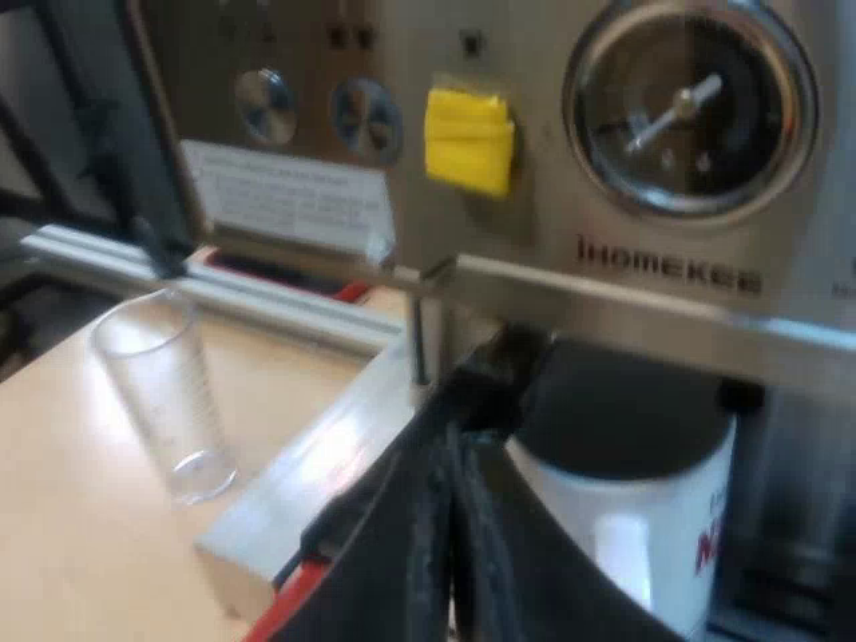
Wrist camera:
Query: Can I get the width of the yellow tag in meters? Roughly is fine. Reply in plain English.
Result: 0.02 m or so.
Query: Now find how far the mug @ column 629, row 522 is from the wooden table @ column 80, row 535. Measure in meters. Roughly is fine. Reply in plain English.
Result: Best guess: 0.35 m.
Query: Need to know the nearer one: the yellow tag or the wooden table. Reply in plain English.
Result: The yellow tag is closer.
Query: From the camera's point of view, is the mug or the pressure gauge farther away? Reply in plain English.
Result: I think the mug.
